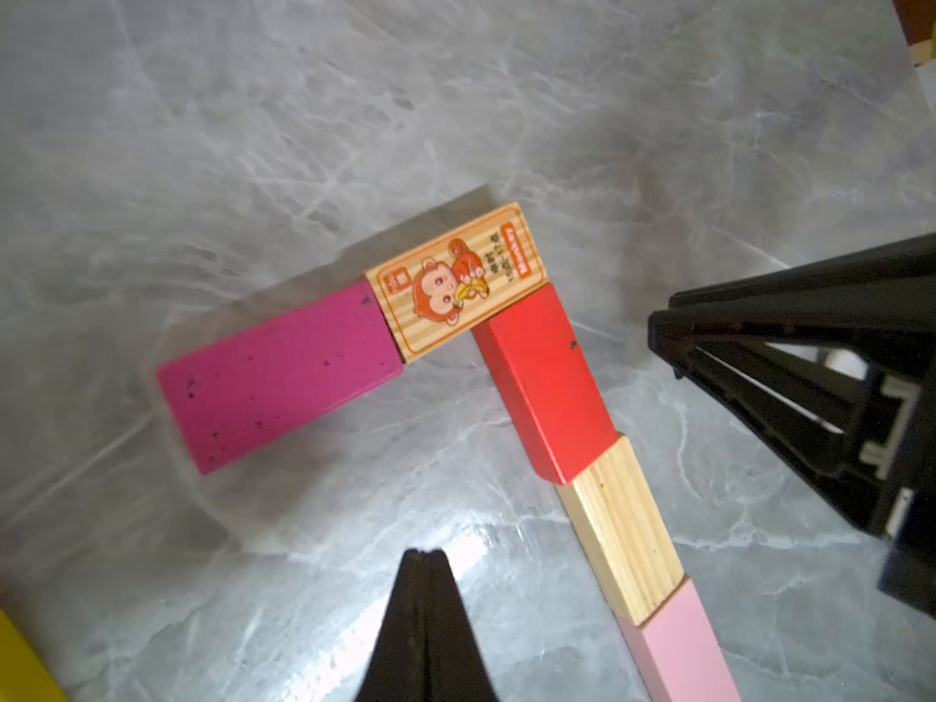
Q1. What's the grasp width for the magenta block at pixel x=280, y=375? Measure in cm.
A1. Approx. 2.8 cm.

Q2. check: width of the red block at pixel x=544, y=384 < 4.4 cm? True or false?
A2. True.

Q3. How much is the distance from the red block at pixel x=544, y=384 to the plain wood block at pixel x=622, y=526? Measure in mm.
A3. Approx. 59 mm.

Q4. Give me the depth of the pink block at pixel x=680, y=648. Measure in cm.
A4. Approx. 15.8 cm.

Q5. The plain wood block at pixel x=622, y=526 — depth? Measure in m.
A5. Approx. 0.152 m.

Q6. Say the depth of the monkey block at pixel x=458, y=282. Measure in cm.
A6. Approx. 13.4 cm.

